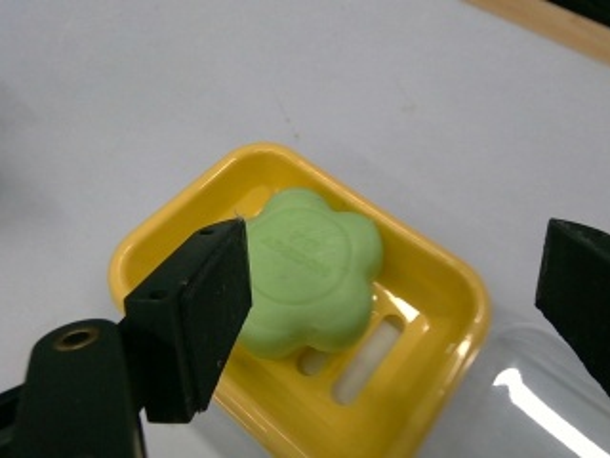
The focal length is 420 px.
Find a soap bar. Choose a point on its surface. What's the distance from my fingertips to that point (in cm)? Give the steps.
Where the fingertips would meet: pixel (390, 253), depth ≈ 11.2 cm
Soap bar: pixel (315, 243), depth ≈ 14.9 cm
Ahead = object depth − fingertip depth = 14.9 − 11.2 = 3.7 cm
Right of the fingertips ≈ -2.4 cm
Down from the fingertips ≈ -0.1 cm
Straight-line distance = √(ahead² + right² + down²) = √(3.7² + (-2.4)² + (-0.1)²) = 4.4 cm
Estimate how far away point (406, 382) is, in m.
0.157
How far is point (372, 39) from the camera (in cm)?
28.1
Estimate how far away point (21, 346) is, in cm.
17.0
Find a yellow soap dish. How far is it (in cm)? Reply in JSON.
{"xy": [309, 422], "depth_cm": 15.1}
